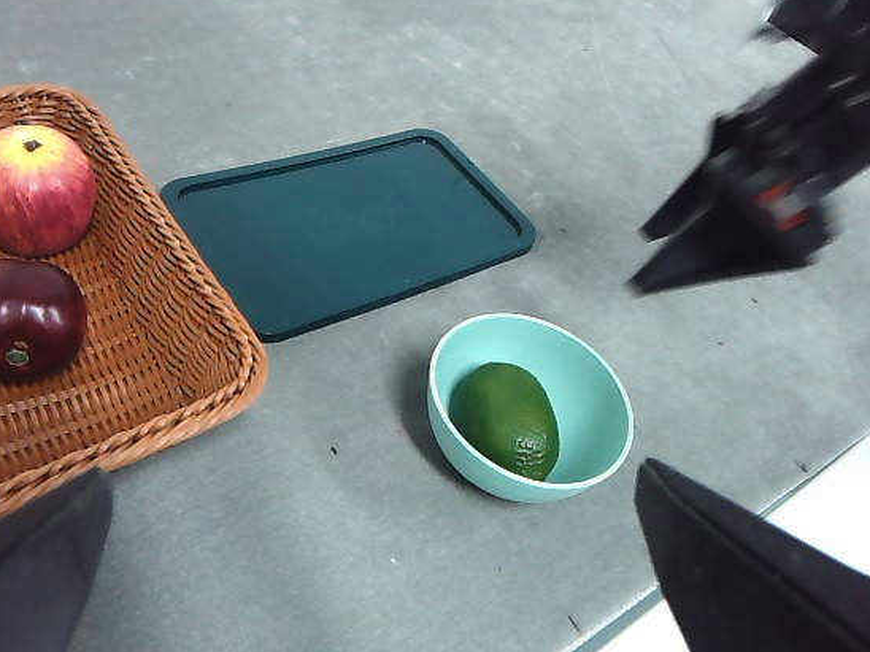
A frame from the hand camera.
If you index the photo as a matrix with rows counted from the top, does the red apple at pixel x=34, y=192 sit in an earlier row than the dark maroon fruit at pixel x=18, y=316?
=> Yes
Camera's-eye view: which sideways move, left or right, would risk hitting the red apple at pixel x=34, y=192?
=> Left
